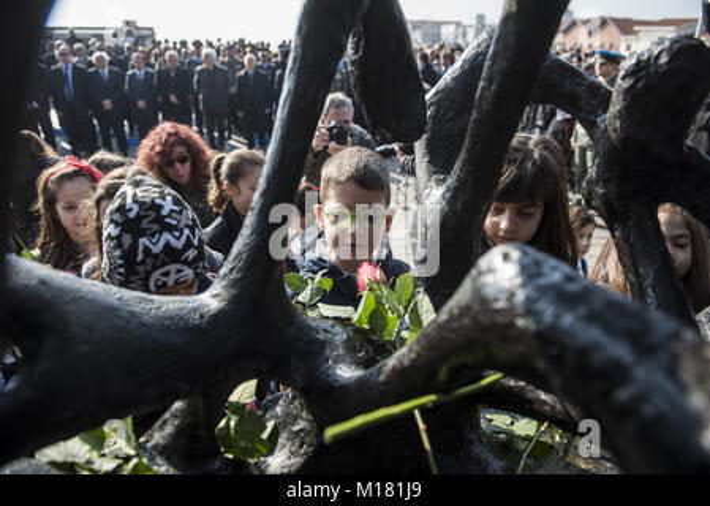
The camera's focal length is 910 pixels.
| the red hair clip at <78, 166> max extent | 0.1 m. |
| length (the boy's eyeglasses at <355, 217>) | 0.1 m. |
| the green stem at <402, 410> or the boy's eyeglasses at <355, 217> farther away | The boy's eyeglasses. |
